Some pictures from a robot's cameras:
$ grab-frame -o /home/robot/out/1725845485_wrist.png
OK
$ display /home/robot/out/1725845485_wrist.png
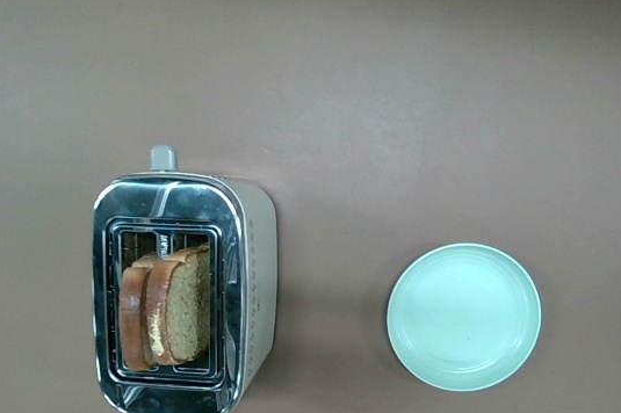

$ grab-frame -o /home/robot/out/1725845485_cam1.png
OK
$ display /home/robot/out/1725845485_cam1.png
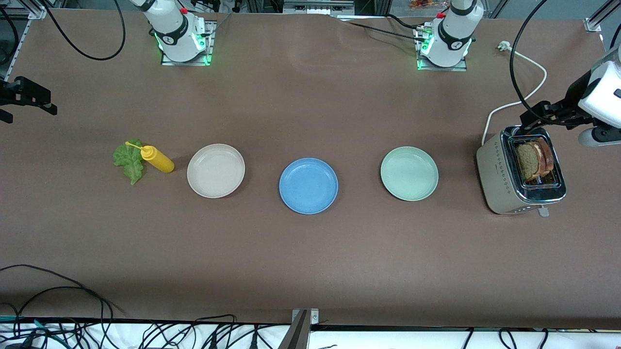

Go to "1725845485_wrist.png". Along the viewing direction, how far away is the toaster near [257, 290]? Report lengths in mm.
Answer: Estimated at 482 millimetres.
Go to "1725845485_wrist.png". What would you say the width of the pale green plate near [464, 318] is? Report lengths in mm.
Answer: I'd say 200 millimetres.
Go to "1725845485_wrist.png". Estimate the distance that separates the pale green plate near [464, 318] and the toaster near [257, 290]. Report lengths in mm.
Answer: 286 millimetres or so.
